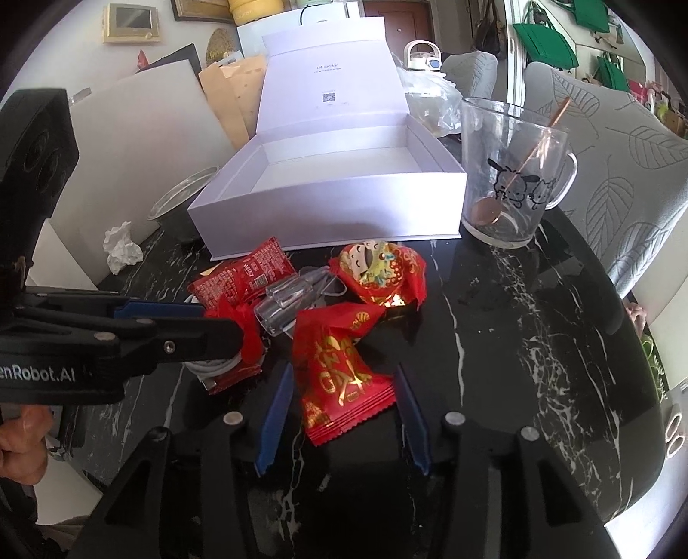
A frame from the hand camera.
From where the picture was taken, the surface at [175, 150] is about 11 inches away.
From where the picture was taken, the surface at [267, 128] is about 13 inches away.
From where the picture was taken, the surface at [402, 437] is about 5 inches away.
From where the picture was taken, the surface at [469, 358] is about 5 inches away.
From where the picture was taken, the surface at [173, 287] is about 8 inches away.
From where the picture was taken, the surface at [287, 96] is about 12 inches away.
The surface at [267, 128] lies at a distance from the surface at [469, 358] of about 15 inches.
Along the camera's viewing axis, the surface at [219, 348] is 4 inches out.
